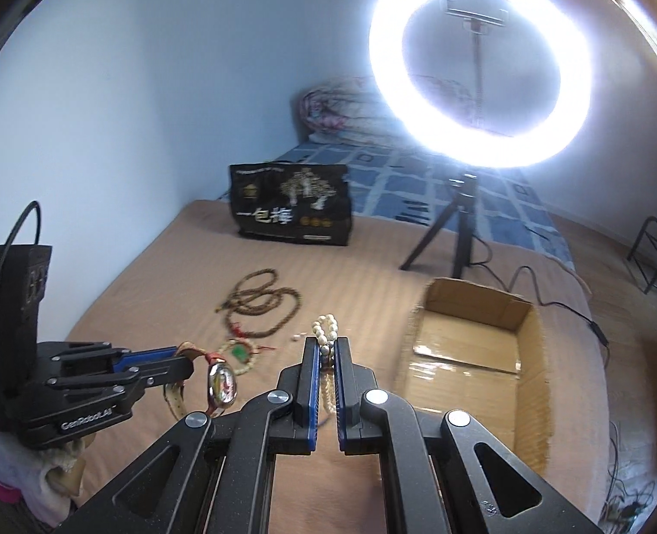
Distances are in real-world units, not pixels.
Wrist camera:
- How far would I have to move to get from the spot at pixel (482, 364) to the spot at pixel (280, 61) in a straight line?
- approx. 115.2 cm
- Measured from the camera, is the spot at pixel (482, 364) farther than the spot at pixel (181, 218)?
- no
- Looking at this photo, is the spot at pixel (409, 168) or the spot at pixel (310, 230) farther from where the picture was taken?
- the spot at pixel (409, 168)
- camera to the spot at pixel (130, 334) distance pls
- approx. 35.1 cm
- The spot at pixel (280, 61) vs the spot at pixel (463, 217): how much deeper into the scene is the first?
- approx. 49.6 cm
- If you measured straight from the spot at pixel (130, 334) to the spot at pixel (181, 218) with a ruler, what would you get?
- approx. 35.9 cm
